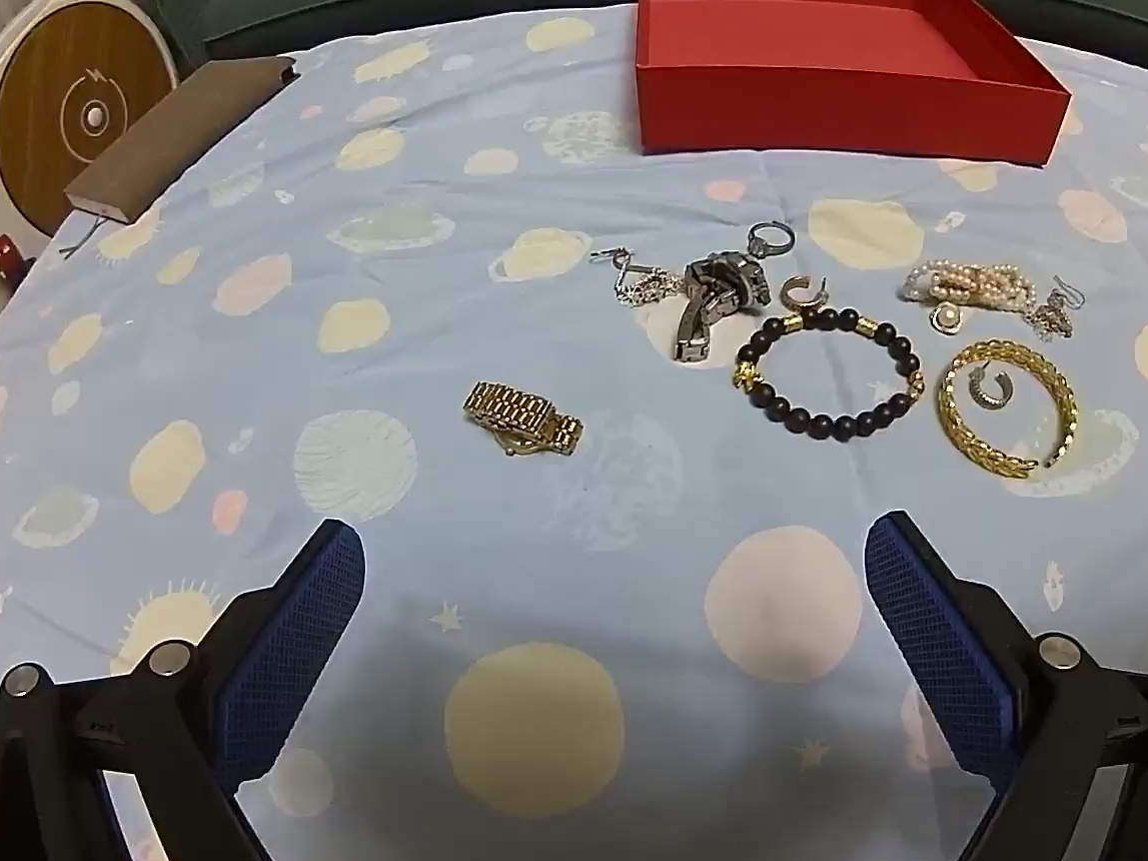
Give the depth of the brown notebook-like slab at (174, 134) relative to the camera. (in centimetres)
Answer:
About 39 centimetres
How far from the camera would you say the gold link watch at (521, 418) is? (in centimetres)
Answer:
About 20 centimetres
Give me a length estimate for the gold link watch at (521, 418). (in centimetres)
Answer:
About 4 centimetres
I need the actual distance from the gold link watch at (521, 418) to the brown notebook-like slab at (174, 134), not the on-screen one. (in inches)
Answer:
About 17 inches
